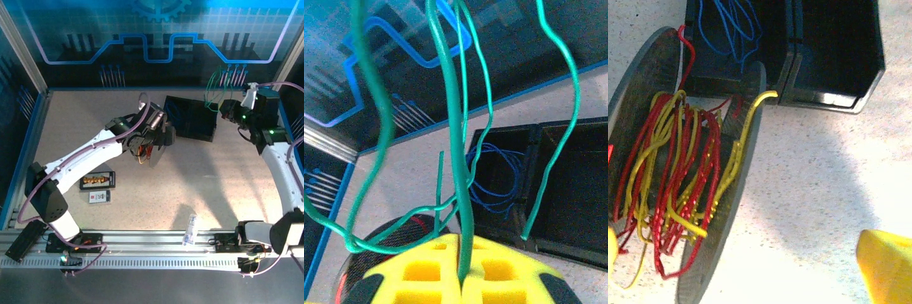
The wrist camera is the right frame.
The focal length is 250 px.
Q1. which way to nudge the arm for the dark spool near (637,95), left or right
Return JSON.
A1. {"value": "left"}

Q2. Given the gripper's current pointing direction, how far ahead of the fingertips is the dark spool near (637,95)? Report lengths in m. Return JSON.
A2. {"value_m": 0.058}

